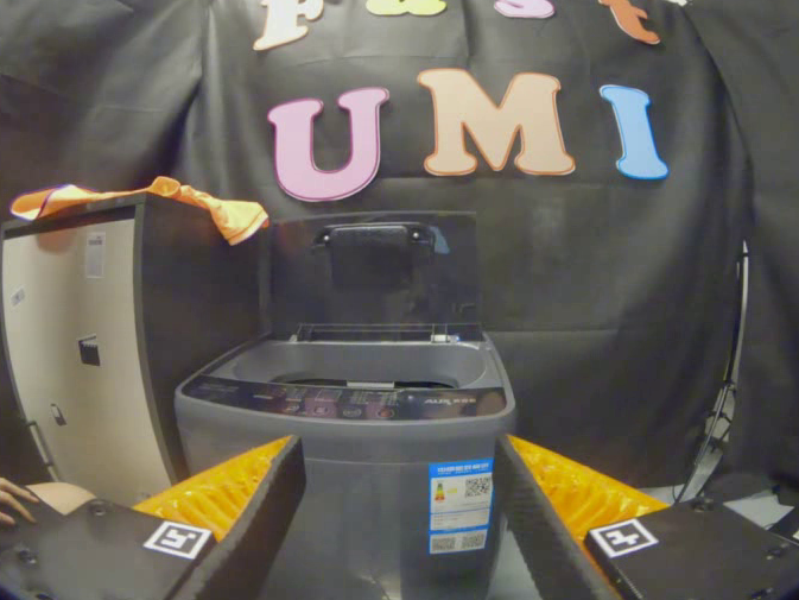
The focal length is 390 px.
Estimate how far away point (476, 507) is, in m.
0.348
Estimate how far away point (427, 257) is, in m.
0.609
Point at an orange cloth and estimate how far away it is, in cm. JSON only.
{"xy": [239, 216], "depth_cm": 50.7}
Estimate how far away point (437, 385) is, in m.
0.589
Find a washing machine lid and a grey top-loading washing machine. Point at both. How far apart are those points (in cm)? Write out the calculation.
Washing machine lid: at (371, 270), depth ≈ 61.9 cm
Grey top-loading washing machine: at (371, 377), depth ≈ 59.6 cm
Difference across the image ≈ 19.3 cm
Depth difference = 61.9 − 59.6 = 2.3 cm
Distance = √(difference across the image² + depth difference²) = √(19.3² + 2.3²) = 19.4 cm
